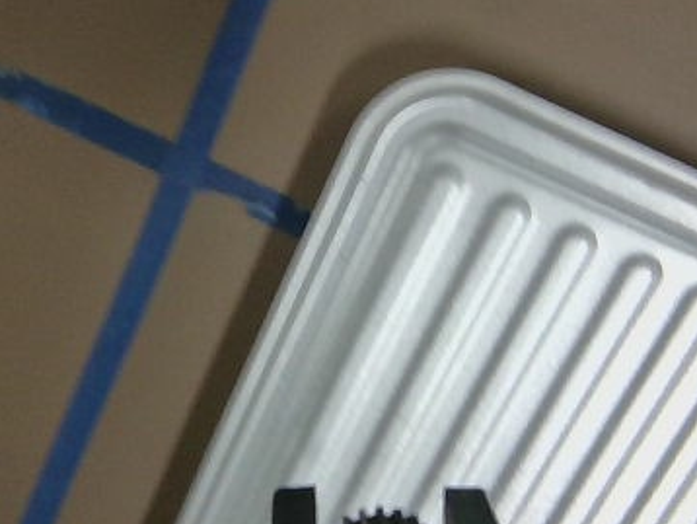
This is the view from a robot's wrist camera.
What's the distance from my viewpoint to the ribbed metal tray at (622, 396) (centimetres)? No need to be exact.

It's 27 cm away.

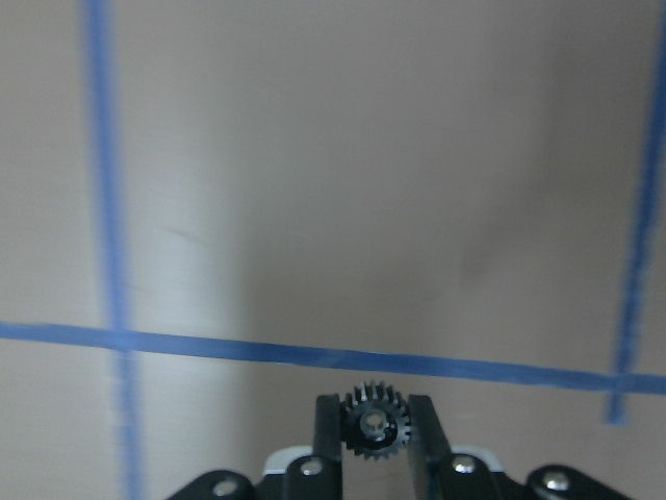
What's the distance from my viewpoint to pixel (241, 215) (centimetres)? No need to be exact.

It's 23 cm away.

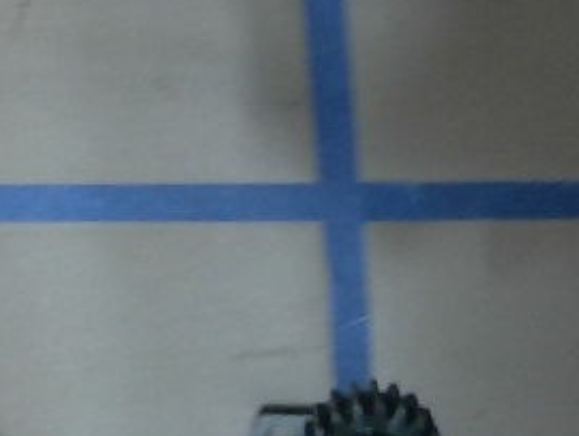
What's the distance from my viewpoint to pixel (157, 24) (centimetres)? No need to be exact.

It's 22 cm away.

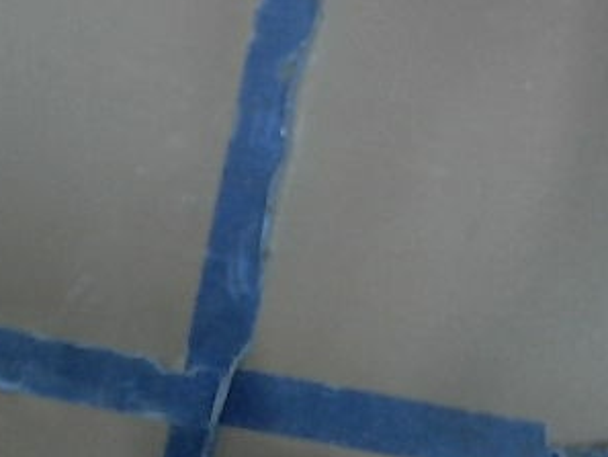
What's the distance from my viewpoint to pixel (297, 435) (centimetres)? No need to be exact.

It's 15 cm away.

